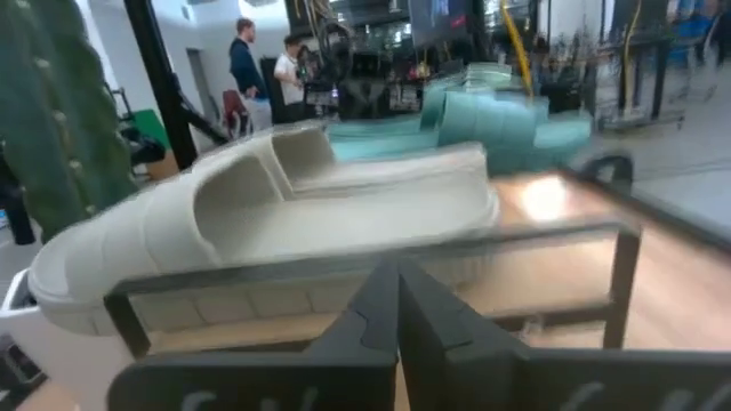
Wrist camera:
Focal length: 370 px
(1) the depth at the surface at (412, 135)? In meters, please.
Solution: 0.375
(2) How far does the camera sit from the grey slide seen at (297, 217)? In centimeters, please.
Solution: 21.2
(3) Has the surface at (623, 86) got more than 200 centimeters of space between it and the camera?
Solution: yep
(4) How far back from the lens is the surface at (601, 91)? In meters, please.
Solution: 3.901
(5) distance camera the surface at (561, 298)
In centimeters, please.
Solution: 15.0
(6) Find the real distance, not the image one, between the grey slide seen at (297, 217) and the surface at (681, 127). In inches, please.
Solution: 189.9
